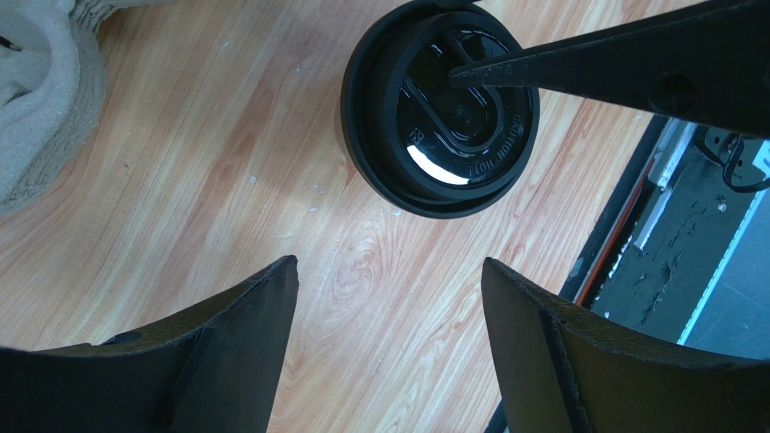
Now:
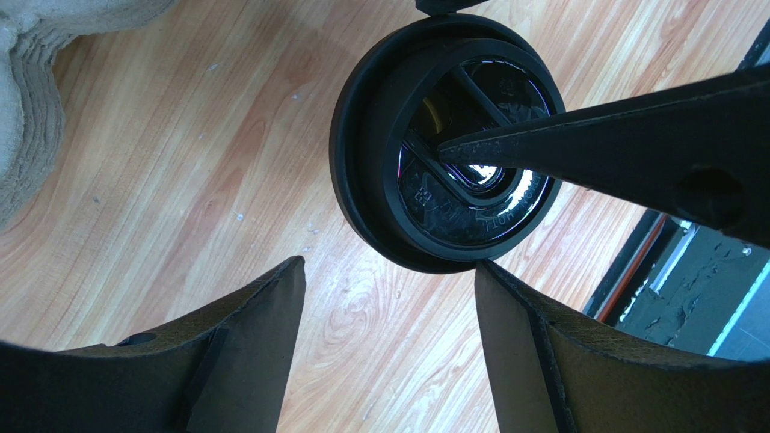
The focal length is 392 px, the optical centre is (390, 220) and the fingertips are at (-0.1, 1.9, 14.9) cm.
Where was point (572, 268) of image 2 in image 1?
[559, 226]
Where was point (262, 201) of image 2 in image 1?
[272, 164]
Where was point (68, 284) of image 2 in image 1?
[102, 242]
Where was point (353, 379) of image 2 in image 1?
[362, 334]
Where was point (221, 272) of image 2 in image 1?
[237, 231]
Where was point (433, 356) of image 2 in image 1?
[435, 312]
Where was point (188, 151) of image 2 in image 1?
[206, 120]
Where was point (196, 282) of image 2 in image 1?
[215, 241]
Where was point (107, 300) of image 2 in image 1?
[137, 258]
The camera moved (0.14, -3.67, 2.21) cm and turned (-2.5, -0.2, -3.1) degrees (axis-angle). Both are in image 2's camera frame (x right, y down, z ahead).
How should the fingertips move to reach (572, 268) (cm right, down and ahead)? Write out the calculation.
Same point in image 1: (559, 226)
Lens distortion: small
With the camera's turn undone = (559, 226) rotated by (2.5, 0.2, 3.1) degrees = (560, 218)
Parallax in y = 218 - 268 = -50 px
Pixels from centre = 218 - 220 = -2 px
Depth = (focal length · move down - pixels from centre · move ahead) / parallax = (392 · (-3.67) - (-2) · 2.21) / (-50) = (-1438.64 - (-4.42)) / (-50) = -1434.22 / (-50) = 28.7 cm
Right of the camera = (x - centre x) · depth / focal length = (572 - 390) · 28.7 / 392 = 13.3 cm
Down from the camera = (y - centre y) · depth / focal length = (268 - 220) · 28.7 / 392 = 3.5 cm
From the fingertips = (right, down, depth) - fingertips = (13.3, 3.5, 28.7) - (-0.1, 1.9, 14.9) = (13.4, 1.6, 13.8) cm
Between the fingers? no
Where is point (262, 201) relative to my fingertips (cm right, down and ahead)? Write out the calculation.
Same point in image 1: (272, 164)
Lens distortion: small
With the camera's turn undone = (272, 164) rotated by (2.5, 0.2, 3.1) degrees = (276, 140)
Parallax in y = 140 - 201 = -61 px
Pixels from centre = 140 - 220 = -80 px
Depth = (focal length · move down - pixels from centre · move ahead) / parallax = (392 · (-3.67) - (-80) · 2.21) / (-61) = (-1438.64 - (-176.8)) / (-61) = -1261.84 / (-61) = 20.7 cm
Right of the camera = (x - centre x) · depth / focal length = (262 - 390) · 20.7 / 392 = -6.8 cm
Down from the camera = (y - centre y) · depth / focal length = (201 - 220) · 20.7 / 392 = -1.0 cm
From the fingertips = (right, down, depth) - fingertips = (-6.8, -1.0, 20.7) - (-0.1, 1.9, 14.9) = (-6.7, -2.9, 5.8) cm
Between the fingers? no
